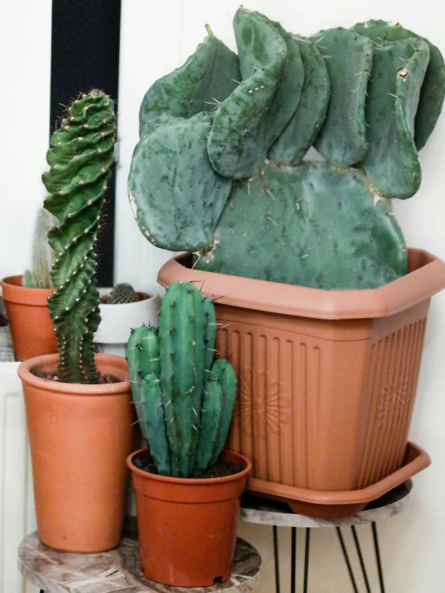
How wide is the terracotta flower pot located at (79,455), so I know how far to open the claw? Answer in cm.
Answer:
9.9 cm
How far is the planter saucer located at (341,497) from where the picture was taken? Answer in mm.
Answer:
1122 mm
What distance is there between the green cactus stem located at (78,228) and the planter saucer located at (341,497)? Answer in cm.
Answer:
35.6 cm
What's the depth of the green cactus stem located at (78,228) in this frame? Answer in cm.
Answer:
114.6 cm
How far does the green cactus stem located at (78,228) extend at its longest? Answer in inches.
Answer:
10.7 in
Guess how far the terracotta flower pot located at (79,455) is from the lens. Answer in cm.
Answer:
116.0 cm
